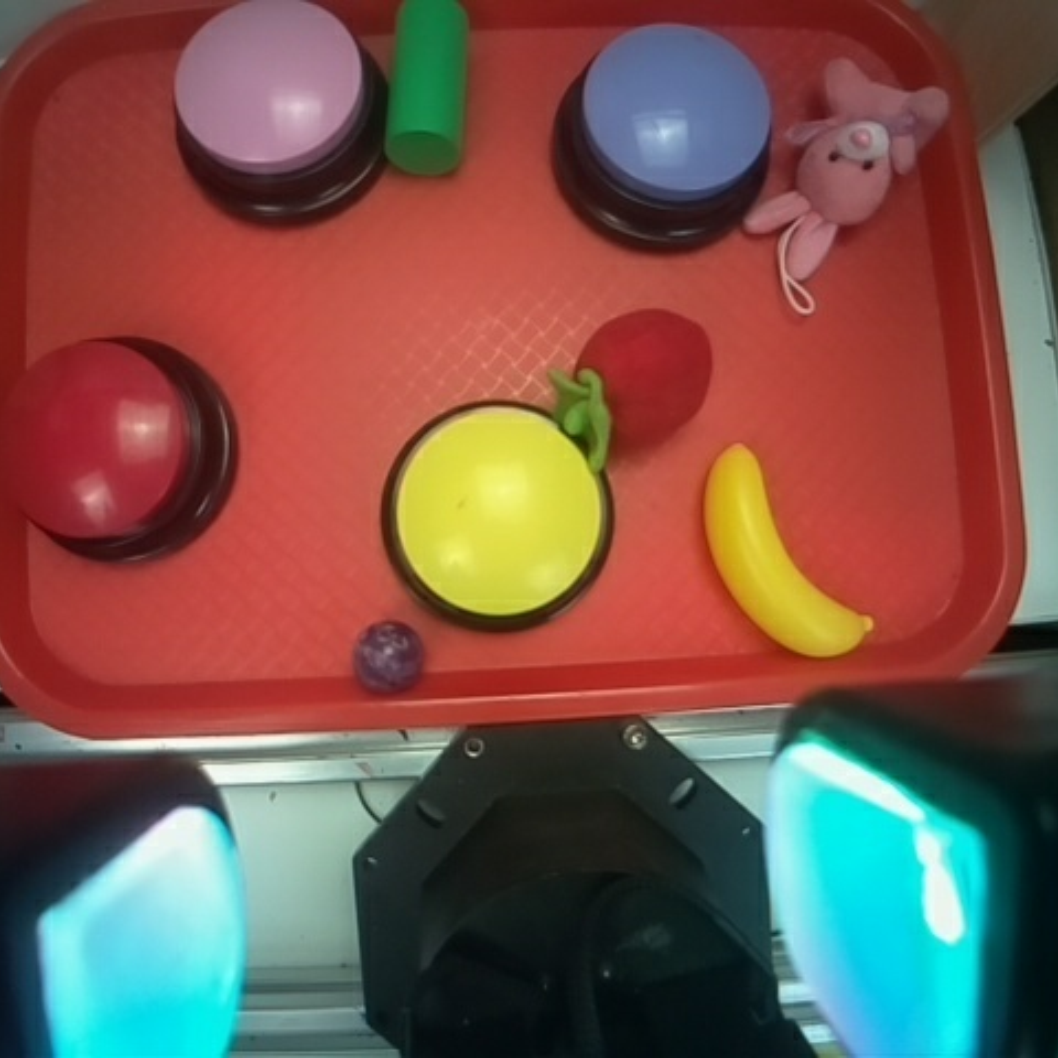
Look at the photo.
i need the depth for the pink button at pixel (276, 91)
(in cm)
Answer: 26.0
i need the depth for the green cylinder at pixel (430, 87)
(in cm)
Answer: 27.0
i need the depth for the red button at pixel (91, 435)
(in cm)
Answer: 24.1
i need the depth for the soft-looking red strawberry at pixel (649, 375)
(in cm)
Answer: 24.5
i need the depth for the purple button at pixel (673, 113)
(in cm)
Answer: 25.9
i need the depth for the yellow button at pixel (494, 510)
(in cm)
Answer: 25.0
